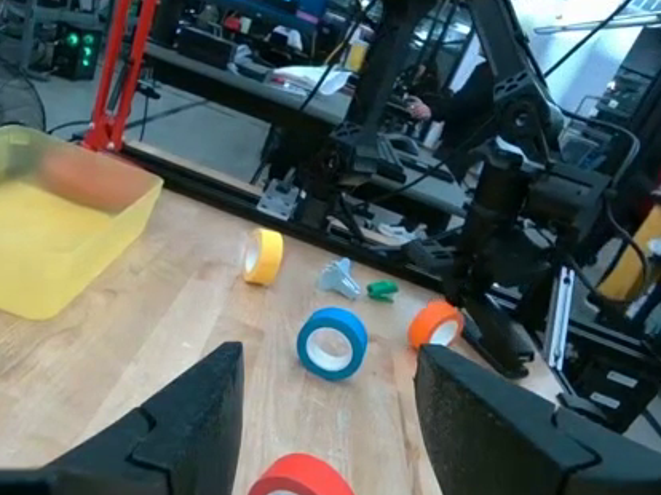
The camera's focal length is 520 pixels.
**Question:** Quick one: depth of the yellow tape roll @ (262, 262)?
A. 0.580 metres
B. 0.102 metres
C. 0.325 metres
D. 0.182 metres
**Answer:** A

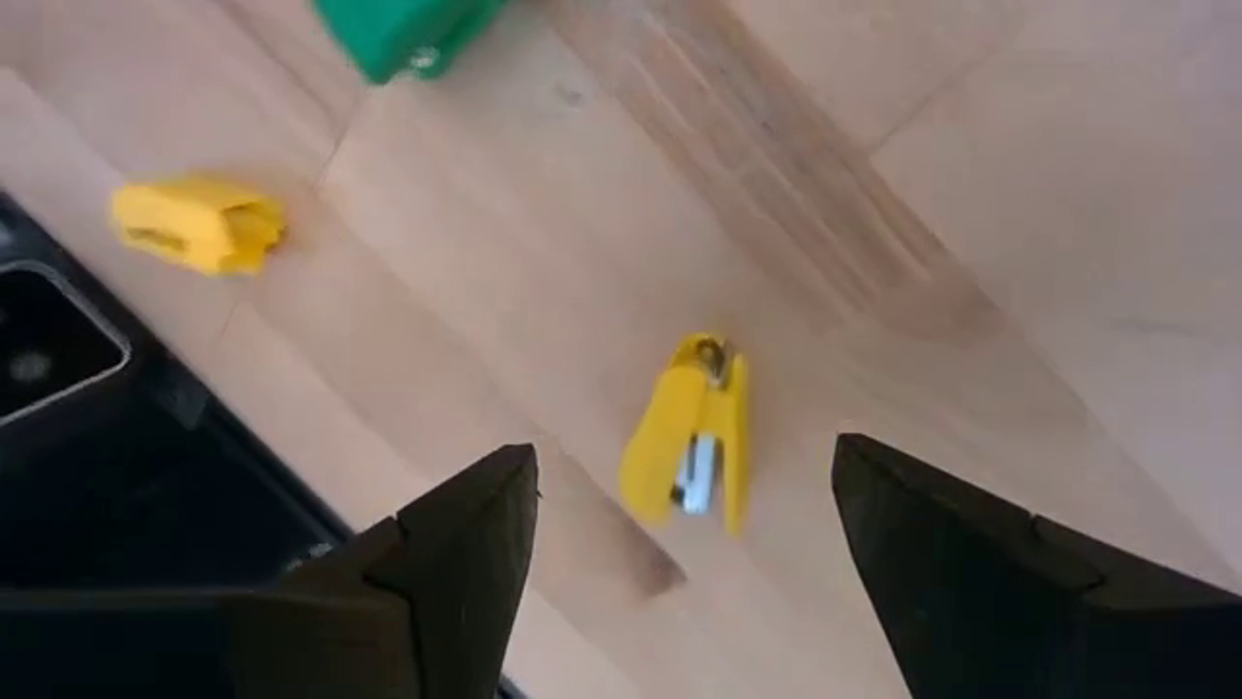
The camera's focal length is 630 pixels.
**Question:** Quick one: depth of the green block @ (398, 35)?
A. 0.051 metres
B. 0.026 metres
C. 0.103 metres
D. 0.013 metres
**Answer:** C

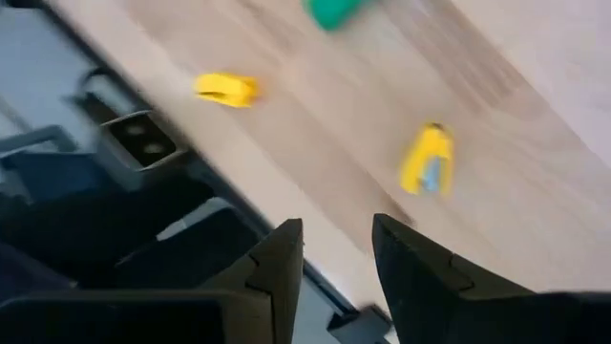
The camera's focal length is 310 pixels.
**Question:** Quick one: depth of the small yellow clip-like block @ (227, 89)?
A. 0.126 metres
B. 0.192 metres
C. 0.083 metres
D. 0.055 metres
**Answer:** B

